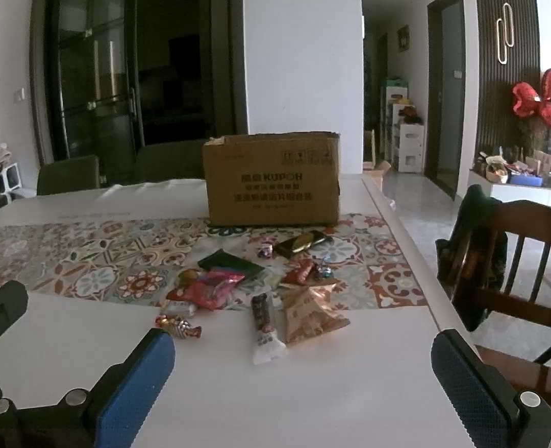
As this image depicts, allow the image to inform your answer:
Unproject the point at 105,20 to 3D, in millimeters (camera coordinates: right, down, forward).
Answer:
(-1101, -1277, 1463)

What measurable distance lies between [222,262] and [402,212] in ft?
7.500

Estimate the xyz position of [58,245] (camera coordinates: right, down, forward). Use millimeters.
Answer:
(-467, 41, 558)

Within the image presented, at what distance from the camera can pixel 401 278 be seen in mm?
388

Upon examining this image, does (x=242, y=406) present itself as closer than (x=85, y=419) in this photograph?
No

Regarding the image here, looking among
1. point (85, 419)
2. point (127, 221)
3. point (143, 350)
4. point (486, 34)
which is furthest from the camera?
point (486, 34)

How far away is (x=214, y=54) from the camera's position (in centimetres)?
160.2

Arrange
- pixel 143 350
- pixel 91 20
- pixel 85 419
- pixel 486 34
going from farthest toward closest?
pixel 486 34 → pixel 91 20 → pixel 143 350 → pixel 85 419

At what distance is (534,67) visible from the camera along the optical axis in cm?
173.6

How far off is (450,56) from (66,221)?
11.391 ft

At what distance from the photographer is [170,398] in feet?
0.789

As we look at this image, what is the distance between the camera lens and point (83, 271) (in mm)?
456

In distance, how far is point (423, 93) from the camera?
10.484ft

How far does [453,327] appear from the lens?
287 mm

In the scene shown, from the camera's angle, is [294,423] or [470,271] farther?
[470,271]

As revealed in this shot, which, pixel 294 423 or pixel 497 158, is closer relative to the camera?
pixel 294 423

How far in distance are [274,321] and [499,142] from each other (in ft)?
8.795

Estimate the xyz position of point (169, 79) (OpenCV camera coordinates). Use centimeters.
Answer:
(-64.5, -86.0, 166.8)

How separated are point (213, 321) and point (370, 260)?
23.6cm

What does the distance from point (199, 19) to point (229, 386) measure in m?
1.899

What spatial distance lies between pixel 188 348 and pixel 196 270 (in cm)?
14.8

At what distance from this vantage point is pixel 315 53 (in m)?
1.395

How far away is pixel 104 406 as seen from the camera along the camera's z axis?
2.38 inches
